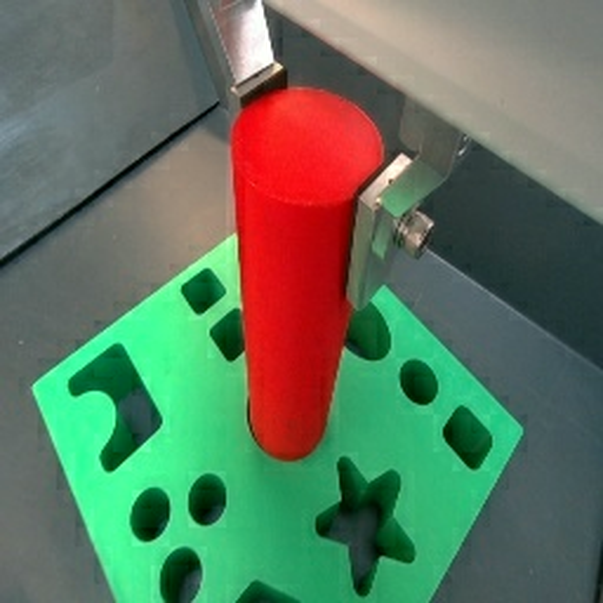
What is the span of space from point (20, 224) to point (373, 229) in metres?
0.375

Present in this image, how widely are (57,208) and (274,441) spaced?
1.000 ft

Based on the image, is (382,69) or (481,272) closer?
(382,69)

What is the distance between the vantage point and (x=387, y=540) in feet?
0.747

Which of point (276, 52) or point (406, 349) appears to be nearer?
point (406, 349)

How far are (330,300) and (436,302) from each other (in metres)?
0.249

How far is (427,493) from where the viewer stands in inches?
8.57

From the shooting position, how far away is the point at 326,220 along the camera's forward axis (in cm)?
10.8

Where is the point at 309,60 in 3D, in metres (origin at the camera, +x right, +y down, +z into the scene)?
(0.016, -0.191, 0.386)

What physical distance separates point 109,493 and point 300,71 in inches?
13.71

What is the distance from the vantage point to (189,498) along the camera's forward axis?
212 millimetres

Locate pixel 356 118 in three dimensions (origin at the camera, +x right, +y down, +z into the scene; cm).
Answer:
(2.1, -4.7, 12.6)

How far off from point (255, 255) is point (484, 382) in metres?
0.264

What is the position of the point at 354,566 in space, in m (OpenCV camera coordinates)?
(0.039, 0.131, 0.240)

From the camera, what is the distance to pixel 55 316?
320mm

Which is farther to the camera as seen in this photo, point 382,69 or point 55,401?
point 55,401

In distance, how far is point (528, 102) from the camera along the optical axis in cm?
6.2

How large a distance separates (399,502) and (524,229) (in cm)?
22.5

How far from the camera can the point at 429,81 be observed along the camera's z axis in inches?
2.86

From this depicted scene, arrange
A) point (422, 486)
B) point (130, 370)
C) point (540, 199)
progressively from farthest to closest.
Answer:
point (540, 199), point (130, 370), point (422, 486)

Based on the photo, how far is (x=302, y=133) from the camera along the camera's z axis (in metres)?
0.120

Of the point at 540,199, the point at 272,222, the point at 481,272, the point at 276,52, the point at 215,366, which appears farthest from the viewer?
the point at 276,52

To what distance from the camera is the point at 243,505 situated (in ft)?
0.688
